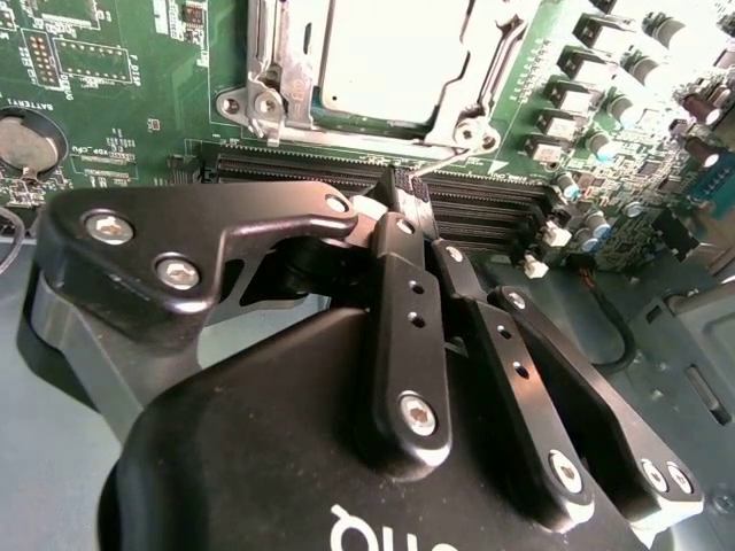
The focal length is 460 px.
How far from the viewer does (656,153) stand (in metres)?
0.187

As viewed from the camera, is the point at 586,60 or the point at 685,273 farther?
the point at 685,273

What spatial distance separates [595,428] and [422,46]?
11.6cm

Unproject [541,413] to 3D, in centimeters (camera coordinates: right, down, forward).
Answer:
(3.2, 2.5, 8.1)

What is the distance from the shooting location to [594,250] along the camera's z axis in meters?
0.227

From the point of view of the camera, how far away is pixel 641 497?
0.272 feet

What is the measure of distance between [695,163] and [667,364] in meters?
0.087

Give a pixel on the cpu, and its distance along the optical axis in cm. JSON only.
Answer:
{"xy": [379, 52], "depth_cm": 13.9}

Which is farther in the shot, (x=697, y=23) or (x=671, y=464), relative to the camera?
(x=697, y=23)

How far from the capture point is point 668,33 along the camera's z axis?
14.5 cm

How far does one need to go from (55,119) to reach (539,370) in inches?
6.67

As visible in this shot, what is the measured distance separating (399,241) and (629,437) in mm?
67

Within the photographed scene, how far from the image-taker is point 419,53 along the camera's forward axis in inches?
5.53

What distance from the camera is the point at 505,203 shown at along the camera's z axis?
196 millimetres

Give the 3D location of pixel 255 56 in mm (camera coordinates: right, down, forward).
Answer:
(-33, -66, 137)

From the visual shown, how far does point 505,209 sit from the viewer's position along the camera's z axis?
196mm

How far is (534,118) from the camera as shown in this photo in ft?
0.556

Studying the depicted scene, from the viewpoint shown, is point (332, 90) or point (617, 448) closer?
point (617, 448)
